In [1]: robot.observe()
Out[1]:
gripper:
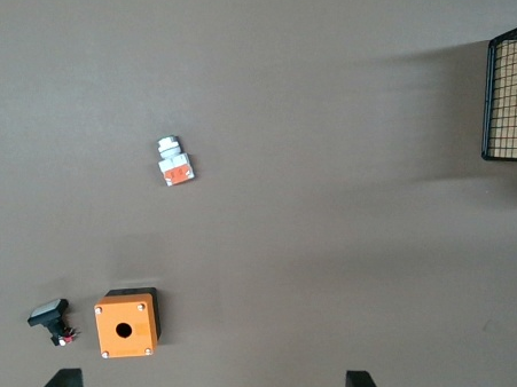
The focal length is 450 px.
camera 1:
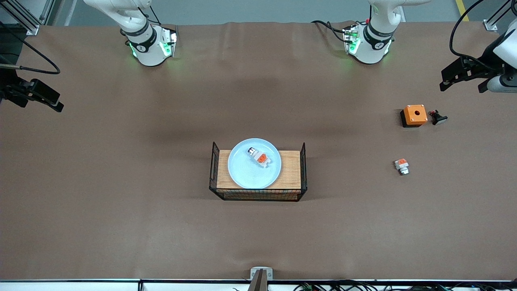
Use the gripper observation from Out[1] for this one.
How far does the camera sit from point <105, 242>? around 627 millimetres
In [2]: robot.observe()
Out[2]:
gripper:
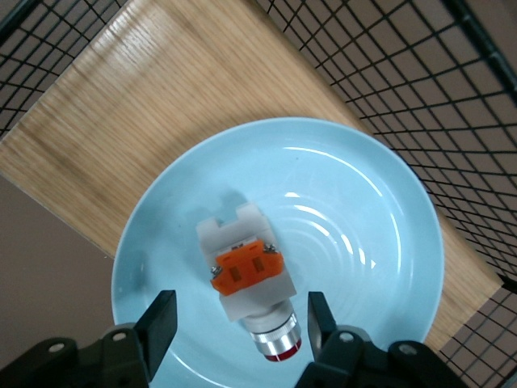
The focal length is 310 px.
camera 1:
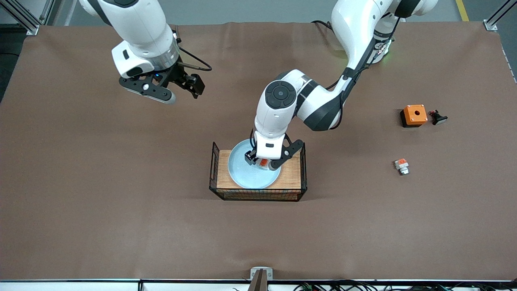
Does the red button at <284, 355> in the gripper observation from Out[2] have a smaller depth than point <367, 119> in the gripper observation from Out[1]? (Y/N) Y
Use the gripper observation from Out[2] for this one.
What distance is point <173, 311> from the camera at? around 154 millimetres
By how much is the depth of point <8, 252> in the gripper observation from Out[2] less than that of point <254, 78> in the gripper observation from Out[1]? 299 millimetres
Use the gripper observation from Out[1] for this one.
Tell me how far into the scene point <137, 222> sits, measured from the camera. around 625 millimetres
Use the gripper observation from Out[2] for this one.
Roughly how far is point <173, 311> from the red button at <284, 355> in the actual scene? around 64 millimetres
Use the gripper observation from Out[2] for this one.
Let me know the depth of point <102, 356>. around 103 millimetres
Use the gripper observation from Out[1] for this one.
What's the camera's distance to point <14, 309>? around 633 millimetres
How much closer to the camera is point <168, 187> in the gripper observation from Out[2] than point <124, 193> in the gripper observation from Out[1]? 464 millimetres
